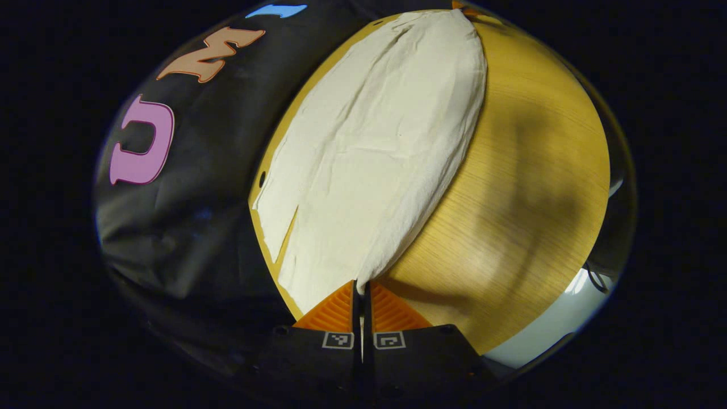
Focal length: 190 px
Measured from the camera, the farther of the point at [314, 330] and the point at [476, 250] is the point at [476, 250].
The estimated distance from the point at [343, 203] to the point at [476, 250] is 0.15 m.
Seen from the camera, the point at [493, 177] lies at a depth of 0.11 m.
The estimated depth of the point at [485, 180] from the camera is 0.11 m.
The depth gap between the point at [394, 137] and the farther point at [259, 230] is 0.26 m.
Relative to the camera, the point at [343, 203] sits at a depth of 0.21 m.
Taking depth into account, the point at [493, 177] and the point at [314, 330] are 0.16 m apart.
